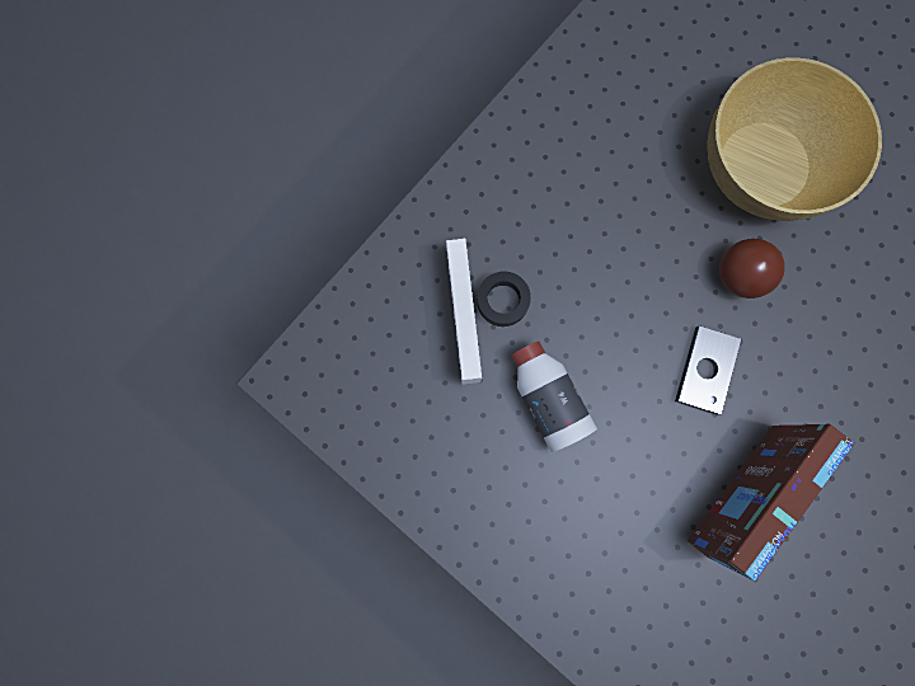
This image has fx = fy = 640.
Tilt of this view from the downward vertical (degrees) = 8
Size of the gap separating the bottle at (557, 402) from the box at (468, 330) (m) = 0.03
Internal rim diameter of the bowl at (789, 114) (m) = 0.14
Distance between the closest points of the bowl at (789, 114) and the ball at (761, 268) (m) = 0.02
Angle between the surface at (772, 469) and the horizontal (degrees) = 90
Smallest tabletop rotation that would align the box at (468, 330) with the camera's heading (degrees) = 3
